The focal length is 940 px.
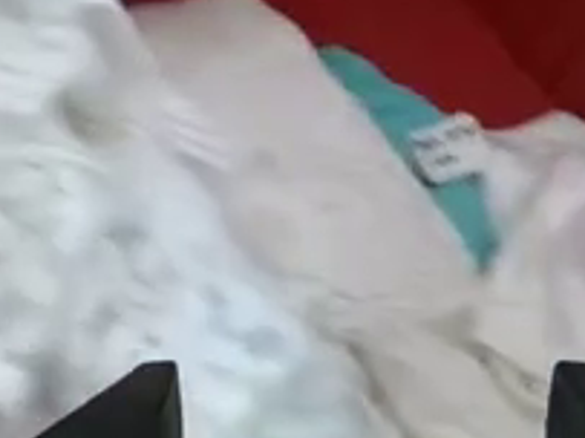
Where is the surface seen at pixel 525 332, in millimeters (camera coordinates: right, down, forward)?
(125, 61, 499)

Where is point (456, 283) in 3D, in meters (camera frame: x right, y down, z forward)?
(0.090, 0.036, 0.511)

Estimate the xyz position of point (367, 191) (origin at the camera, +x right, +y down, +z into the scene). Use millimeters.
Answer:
(41, -15, 518)

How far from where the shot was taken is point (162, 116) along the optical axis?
1.131 ft

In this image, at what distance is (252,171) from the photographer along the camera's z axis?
0.496 meters

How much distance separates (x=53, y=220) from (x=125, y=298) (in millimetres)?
32

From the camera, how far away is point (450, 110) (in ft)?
2.061

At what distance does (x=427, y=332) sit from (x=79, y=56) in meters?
0.256

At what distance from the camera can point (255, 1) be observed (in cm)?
60.0

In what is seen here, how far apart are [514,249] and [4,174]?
1.109ft

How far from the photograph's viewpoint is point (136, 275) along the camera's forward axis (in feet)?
0.896

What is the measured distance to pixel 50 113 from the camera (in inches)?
11.45

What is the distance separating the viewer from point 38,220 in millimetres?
271

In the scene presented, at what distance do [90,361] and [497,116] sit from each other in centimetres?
44.3

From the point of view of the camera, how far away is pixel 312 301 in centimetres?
46.4

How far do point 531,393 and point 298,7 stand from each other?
0.304m

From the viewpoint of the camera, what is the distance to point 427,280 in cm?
50.1
